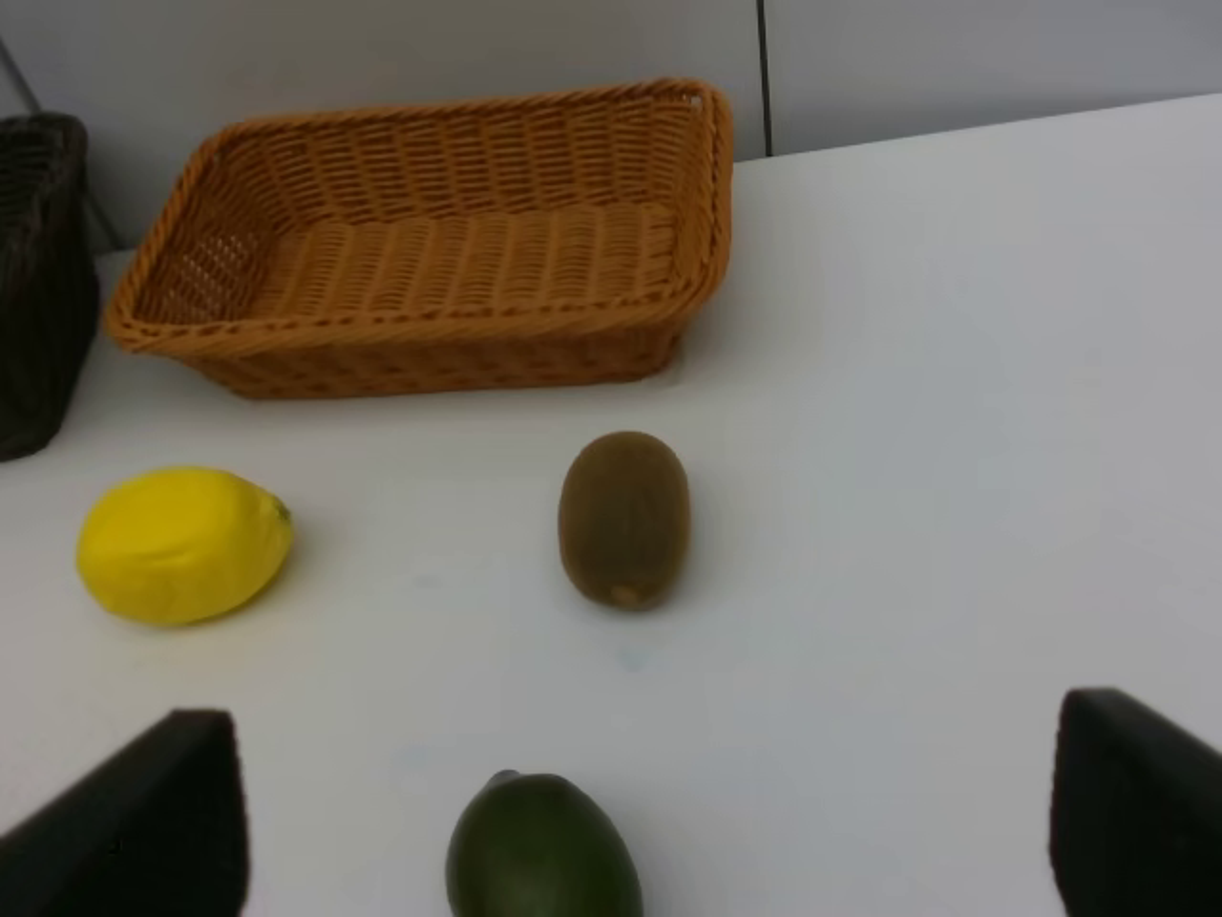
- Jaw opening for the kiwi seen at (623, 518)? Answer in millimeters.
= 52
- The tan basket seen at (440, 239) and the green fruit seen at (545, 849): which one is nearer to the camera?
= green fruit
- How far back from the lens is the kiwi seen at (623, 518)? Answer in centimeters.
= 44.4
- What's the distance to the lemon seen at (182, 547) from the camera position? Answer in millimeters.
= 450
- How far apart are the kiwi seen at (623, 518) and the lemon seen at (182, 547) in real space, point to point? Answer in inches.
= 6.8
